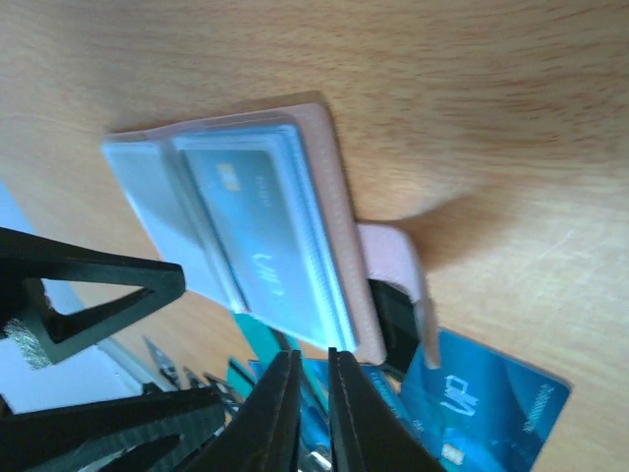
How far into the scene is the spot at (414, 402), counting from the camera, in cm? 16.4 centimeters
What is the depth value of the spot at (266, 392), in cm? 7.0 centimeters
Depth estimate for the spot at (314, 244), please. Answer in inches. 5.2 inches
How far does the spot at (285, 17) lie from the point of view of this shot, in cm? 10.4 centimeters
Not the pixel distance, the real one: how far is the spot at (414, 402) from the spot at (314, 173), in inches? 4.3 inches
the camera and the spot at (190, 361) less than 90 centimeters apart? Yes
